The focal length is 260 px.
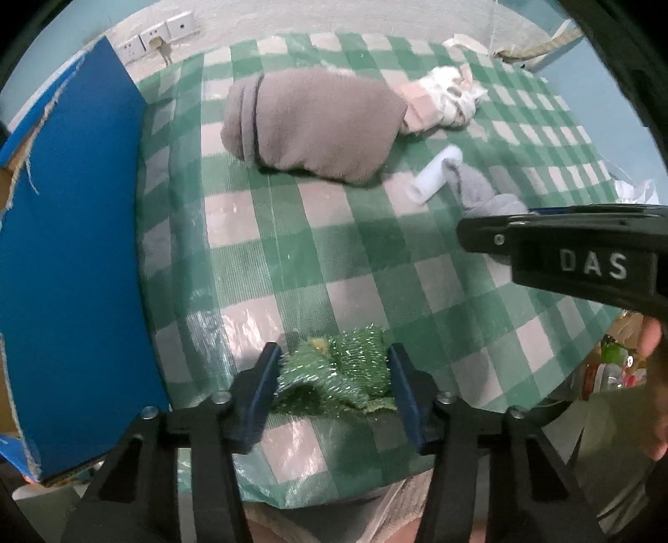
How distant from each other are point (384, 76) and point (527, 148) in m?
0.19

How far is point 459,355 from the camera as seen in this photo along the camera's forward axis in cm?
14.4

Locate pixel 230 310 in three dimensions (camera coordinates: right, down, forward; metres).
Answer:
(-0.054, 0.015, 0.128)

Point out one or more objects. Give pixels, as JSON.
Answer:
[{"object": "blue board", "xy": [71, 259]}]

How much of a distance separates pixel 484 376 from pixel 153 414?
0.18 meters

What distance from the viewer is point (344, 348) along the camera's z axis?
11.4 cm

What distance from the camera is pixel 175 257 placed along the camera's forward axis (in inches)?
5.27

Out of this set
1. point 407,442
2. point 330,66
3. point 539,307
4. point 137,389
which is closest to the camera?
point 137,389

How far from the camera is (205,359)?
0.12 meters

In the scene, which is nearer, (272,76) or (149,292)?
(272,76)

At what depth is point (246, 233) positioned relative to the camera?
0.461 feet

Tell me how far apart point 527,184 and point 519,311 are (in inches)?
5.64

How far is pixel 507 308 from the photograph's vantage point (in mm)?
155

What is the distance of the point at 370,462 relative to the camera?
0.12 m

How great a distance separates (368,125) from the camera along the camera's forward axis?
0.381 feet

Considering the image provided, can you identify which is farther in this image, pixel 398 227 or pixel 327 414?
pixel 398 227

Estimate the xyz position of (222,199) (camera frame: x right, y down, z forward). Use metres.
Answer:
(-0.067, -0.050, 0.140)

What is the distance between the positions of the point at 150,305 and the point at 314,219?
0.12 m
